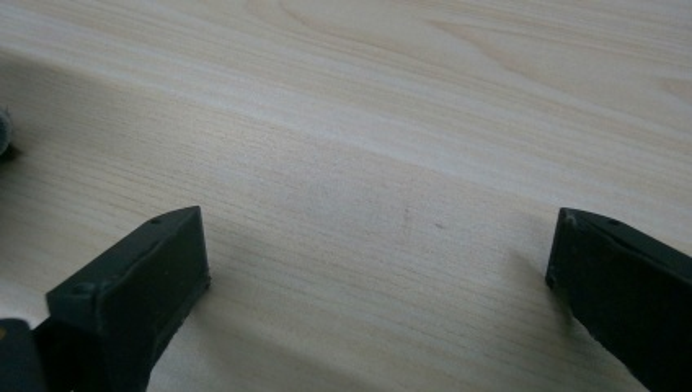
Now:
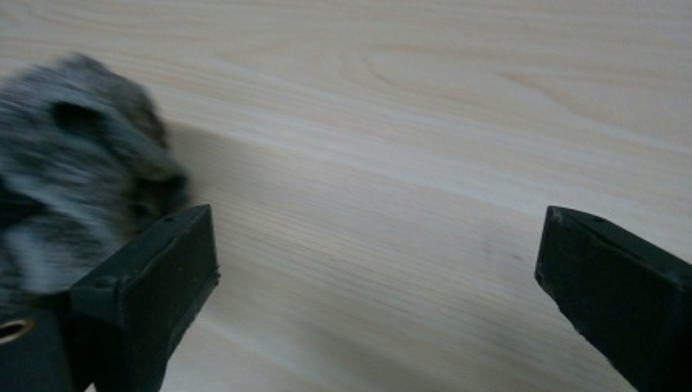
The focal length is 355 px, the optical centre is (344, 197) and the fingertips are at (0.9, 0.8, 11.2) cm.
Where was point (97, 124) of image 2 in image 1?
out of view
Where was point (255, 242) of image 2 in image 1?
[113, 208]
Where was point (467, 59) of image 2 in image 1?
[393, 3]
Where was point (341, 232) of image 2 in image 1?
[231, 196]
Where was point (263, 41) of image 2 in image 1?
out of view
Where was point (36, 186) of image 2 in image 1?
out of view
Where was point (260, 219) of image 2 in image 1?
[122, 179]
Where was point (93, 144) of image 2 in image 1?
out of view
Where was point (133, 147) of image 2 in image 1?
out of view
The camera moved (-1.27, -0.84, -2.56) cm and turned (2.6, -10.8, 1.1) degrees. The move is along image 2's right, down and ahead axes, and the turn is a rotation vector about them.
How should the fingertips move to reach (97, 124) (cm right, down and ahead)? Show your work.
Same point in image 1: out of view, so can't triangulate
Depth by eye: about 11.3 cm
Right of the camera = (x - centre x) * depth / focal length = (97 - 344) * 11.3 / 355 = -7.9 cm
Down from the camera = (y - centre y) * depth / focal length = (124 - 197) * 11.3 / 355 = -2.3 cm
Offset = (right, down, depth) - fingertips = (-7.9, -2.3, 11.3) - (0.9, 0.8, 11.2) = (-8.8, -3.1, 0.1) cm
If I closed now, would that point be between the fingertips? no
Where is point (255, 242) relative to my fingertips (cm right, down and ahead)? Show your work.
Same point in image 1: (113, 208)
Lens distortion: small
Without the rotation = (113, 208) rotated by (-2.6, 10.8, -1.1) degrees = (199, 226)
Disparity in x = 199 - 255 = -56 px
Pixels from centre = 199 - 344 = -145 px
Depth = (focal length * move right - pixels from centre * move ahead) / disparity = (355 * (-1.27) - (-145) * (-2.56)) / (-56) = (-450.85 - 371.2) / (-56) = -822.05 / (-56) = 14.7 cm
Right of the camera = (x - centre x) * depth / focal length = (255 - 344) * 14.7 / 355 = -3.7 cm
Down from the camera = (y - centre y) * depth / focal length = (242 - 197) * 14.7 / 355 = 1.9 cm
Offset = (right, down, depth) - fingertips = (-3.7, 1.9, 14.7) - (0.9, 0.8, 11.2) = (-4.6, 1.1, 3.5) cm
If I closed now, would that point be between the fingertips? no
